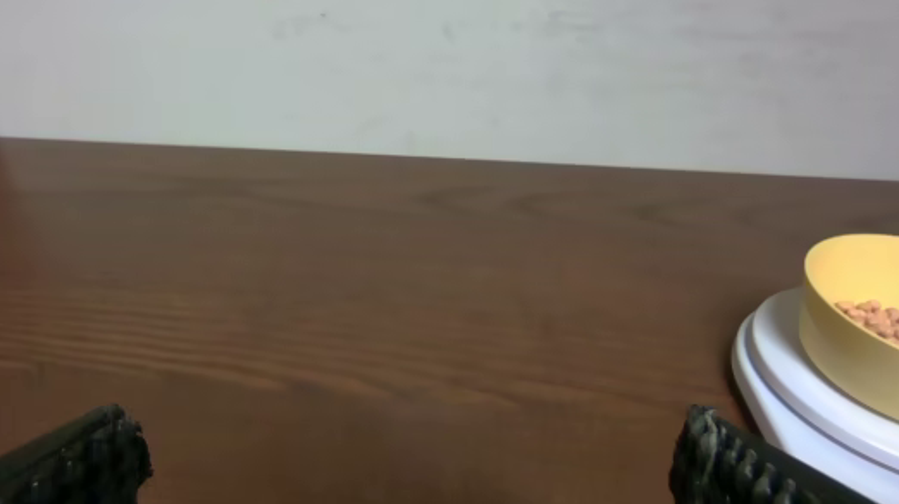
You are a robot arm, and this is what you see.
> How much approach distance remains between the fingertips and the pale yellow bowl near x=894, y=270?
For the fingertips to be even with the pale yellow bowl, the arm must advance 208 millimeters.
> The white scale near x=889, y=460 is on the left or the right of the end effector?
Measured against the claw, the white scale lies right.
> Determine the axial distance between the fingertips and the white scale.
In the gripper's forward direction, the gap from the tips to the white scale measures 113 millimeters.
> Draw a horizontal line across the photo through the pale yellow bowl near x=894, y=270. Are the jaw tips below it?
Yes.
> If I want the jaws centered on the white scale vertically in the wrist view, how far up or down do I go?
In the wrist view, the vertical jog that puts the tool tip in line with the white scale is 125 millimeters down.
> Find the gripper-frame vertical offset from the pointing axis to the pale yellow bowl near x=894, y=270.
The up/down move of the end effector in its own frame that lines it up with the pale yellow bowl near x=894, y=270 is 78 millimeters down.
